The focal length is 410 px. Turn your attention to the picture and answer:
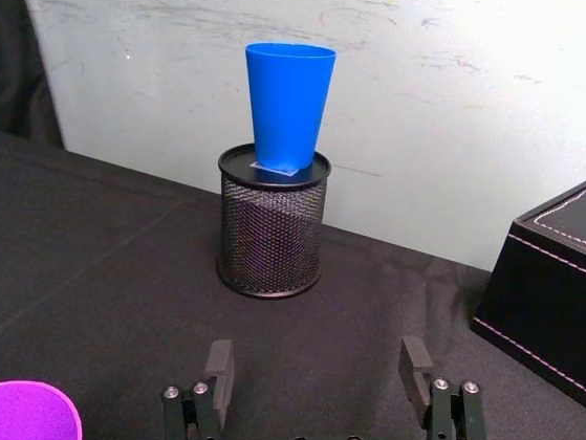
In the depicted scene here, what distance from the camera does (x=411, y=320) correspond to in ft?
1.017

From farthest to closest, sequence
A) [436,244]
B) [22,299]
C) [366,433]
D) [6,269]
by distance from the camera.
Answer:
[436,244]
[6,269]
[22,299]
[366,433]

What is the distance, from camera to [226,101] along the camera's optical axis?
28.35 inches

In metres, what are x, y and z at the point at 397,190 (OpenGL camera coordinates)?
(0.165, 0.047, -0.651)

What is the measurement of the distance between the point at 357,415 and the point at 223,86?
604 mm

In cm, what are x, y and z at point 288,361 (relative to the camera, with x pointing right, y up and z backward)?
(-0.3, -9.3, -26.9)

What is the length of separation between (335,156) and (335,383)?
46.7 cm

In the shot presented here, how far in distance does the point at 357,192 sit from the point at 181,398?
57.9 cm

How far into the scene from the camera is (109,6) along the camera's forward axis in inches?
29.30

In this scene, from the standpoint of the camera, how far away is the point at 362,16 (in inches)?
22.12

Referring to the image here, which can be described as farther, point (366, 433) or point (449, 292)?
point (449, 292)

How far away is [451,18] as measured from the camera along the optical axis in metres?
0.517

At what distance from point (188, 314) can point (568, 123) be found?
0.504m

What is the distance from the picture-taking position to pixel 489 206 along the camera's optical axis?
600mm

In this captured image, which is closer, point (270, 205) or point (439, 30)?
point (270, 205)

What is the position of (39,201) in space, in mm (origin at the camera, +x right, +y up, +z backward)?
(-264, 19, -423)

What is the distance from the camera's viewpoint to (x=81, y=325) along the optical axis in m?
0.283

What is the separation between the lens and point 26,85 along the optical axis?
0.841 m

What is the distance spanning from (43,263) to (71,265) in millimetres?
24

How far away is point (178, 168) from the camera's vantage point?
84.2cm

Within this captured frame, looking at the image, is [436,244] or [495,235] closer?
[495,235]

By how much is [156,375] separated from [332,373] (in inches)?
4.33

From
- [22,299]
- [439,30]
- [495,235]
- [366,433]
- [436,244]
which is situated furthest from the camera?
[436,244]
